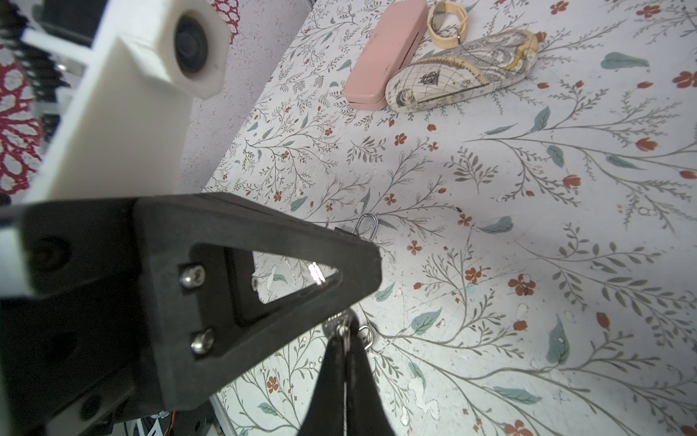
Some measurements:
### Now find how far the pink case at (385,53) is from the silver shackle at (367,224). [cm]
About 23.0 cm.

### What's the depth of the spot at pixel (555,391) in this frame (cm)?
I'd estimate 16.8 cm.

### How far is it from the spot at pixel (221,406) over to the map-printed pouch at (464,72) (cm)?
Just about 46.0 cm.

